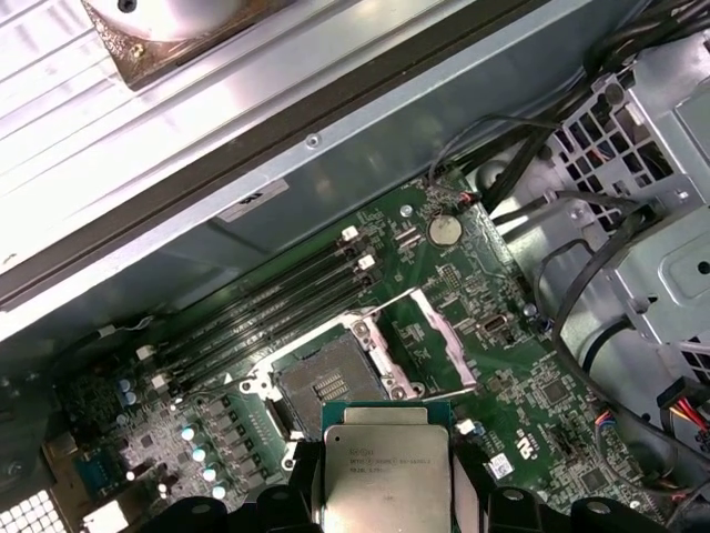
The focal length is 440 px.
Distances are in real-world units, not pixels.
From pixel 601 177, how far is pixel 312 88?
0.199 metres

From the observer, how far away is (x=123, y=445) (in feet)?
0.931

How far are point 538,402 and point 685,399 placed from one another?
0.076 metres

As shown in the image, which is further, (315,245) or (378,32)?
(378,32)

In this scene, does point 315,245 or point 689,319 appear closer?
point 689,319

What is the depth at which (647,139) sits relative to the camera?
0.699 feet

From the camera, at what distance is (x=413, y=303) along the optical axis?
0.928 feet

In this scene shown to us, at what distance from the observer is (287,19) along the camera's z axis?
315mm

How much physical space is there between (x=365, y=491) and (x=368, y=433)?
0.018 metres

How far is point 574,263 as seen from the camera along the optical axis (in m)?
0.292

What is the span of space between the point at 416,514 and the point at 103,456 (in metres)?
0.233

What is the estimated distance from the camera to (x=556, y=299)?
0.291 metres

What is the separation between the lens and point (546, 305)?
28.9 centimetres

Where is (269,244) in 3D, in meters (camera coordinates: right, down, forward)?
(-0.048, -0.015, 0.246)

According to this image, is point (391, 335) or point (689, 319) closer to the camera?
point (689, 319)

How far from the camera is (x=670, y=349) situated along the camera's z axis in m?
0.282

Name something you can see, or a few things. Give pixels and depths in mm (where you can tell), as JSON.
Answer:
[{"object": "cpu cover", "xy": [446, 339]}, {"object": "socket", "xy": [323, 389], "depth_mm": 279}]

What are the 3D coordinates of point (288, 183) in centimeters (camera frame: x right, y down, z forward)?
(-2.4, -3.2, 15.7)
